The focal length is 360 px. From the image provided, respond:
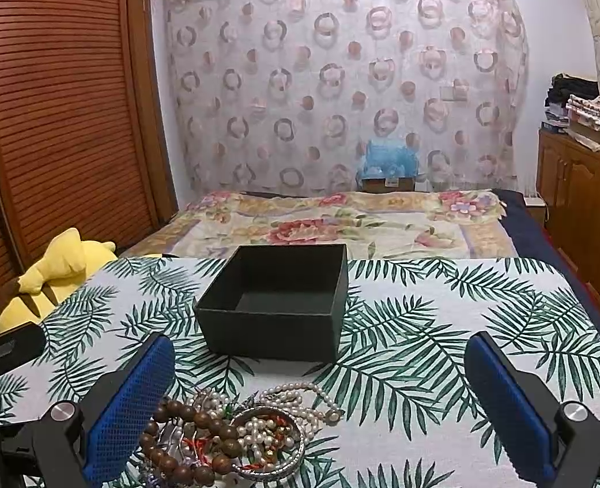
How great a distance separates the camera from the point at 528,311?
319 millimetres

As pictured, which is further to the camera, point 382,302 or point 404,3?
point 404,3

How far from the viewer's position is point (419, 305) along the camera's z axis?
367 mm

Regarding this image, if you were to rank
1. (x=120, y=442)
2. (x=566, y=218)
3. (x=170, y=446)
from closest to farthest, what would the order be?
1. (x=120, y=442)
2. (x=170, y=446)
3. (x=566, y=218)

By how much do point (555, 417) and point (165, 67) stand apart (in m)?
2.661

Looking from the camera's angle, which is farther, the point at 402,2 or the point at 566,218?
the point at 402,2

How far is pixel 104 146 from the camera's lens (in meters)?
1.170

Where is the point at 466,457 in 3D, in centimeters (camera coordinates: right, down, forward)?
(11.5, 15.2, 19.8)

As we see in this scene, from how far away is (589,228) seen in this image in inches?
50.36

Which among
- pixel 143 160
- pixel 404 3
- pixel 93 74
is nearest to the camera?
pixel 93 74

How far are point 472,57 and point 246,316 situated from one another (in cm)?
210.9

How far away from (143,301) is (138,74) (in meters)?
1.278

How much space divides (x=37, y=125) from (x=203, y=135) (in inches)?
60.13

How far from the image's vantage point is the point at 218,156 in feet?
7.740

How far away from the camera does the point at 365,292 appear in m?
0.404

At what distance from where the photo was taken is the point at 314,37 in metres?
1.900

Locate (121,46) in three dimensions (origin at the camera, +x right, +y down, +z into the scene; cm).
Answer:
(-75.2, -80.6, 116.9)

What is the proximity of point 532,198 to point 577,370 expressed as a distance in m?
2.118

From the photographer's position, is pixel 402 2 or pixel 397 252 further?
pixel 402 2

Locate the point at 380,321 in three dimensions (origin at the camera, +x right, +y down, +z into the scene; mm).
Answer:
(83, 80, 354)

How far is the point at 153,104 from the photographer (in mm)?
2149

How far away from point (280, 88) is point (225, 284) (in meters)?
1.979

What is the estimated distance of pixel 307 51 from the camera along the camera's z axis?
1.949 meters
